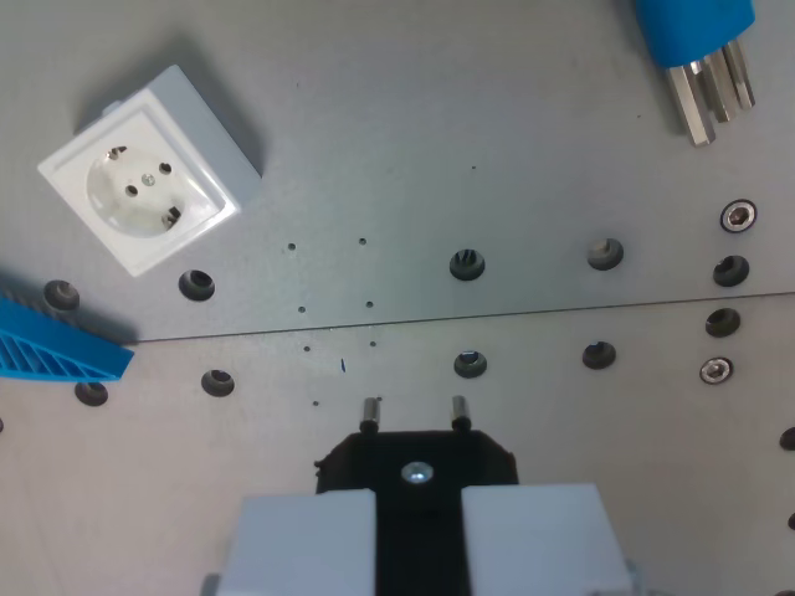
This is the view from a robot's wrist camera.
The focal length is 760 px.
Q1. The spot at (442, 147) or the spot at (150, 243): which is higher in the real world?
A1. the spot at (150, 243)

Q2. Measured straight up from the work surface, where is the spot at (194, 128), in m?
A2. 0.033 m

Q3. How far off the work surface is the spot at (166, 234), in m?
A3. 0.050 m

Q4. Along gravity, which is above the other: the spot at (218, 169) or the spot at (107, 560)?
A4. the spot at (218, 169)

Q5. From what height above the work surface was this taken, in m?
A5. 0.353 m

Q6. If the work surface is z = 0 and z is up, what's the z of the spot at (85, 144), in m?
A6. 0.047 m

